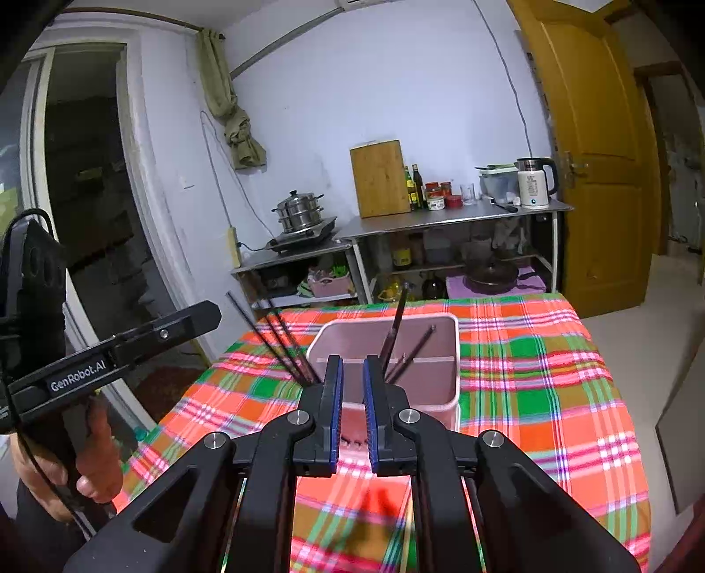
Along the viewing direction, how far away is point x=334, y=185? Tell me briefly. Point x=334, y=185 is at a depth of 1.603m.
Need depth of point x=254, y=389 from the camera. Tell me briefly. The distance from the camera to point x=254, y=389 is 0.436m.
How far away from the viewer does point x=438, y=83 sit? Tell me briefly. In camera coordinates, point x=438, y=83 has a depth of 1.151m.
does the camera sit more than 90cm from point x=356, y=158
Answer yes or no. Yes
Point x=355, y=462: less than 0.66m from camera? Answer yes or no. Yes
